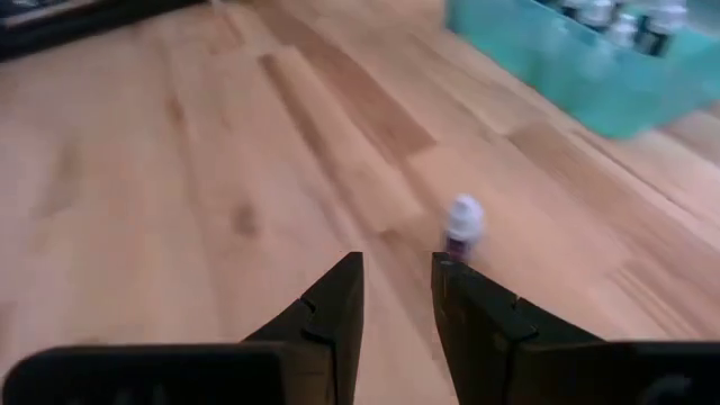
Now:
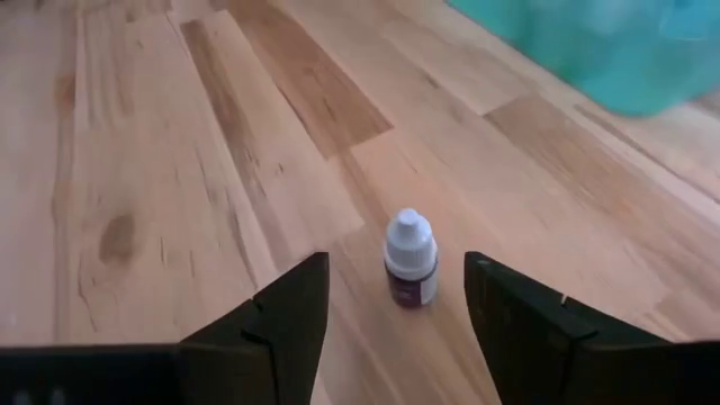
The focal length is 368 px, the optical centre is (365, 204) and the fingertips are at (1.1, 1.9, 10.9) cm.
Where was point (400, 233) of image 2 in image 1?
[462, 211]
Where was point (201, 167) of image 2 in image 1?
[295, 171]
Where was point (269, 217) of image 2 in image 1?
[352, 206]
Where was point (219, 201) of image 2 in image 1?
[314, 195]
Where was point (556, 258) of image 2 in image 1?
[558, 238]
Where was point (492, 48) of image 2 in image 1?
[509, 84]
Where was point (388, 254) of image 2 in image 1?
[451, 226]
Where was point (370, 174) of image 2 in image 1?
[424, 177]
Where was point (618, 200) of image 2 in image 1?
[602, 199]
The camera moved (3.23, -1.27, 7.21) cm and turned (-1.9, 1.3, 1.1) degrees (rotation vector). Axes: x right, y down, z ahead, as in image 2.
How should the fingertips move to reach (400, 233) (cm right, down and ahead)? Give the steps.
In image 1: (462, 211)
Lens distortion: small
With the camera's turn undone = (462, 211) rotated by (1.9, -1.3, -1.1) degrees = (453, 197)
Parallax in x = 453 - 400 = 53 px
Pixels from centre = 453 - 365 = 88 px
Depth = (focal length * move right - pixels from centre * move ahead) / parallax = (368 * 3.23 - 88 * 7.21) / 53 = (1188.64 - 634.48) / 53 = 554.16 / 53 = 10.5 cm
Right of the camera = (x - centre x) * depth / focal length = (400 - 365) * 10.5 / 368 = 1.0 cm
Down from the camera = (y - centre y) * depth / focal length = (233 - 204) * 10.5 / 368 = 0.8 cm
From the fingertips = (right, down, depth) - fingertips = (1.0, 0.8, 10.5) - (1.1, 1.9, 10.9) = (-0.1, -1.1, -0.4) cm
Between the fingers? maybe
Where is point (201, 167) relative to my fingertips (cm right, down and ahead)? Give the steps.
In image 1: (295, 171)
Lens distortion: small
With the camera's turn undone = (295, 171) rotated by (1.9, -1.3, -1.1) degrees = (285, 160)
Parallax in x = 285 - 201 = 84 px
Pixels from centre = 285 - 365 = -80 px
Depth = (focal length * move right - pixels from centre * move ahead) / parallax = (368 * 3.23 - (-80) * 7.21) / 84 = (1188.64 - (-576.8)) / 84 = 1765.44 / 84 = 21.0 cm
Right of the camera = (x - centre x) * depth / focal length = (201 - 365) * 21.0 / 368 = -9.4 cm
Down from the camera = (y - centre y) * depth / focal length = (167 - 204) * 21.0 / 368 = -2.1 cm
From the fingertips = (right, down, depth) - fingertips = (-9.4, -2.1, 21.0) - (1.1, 1.9, 10.9) = (-10.5, -4.0, 10.1) cm
Between the fingers? no
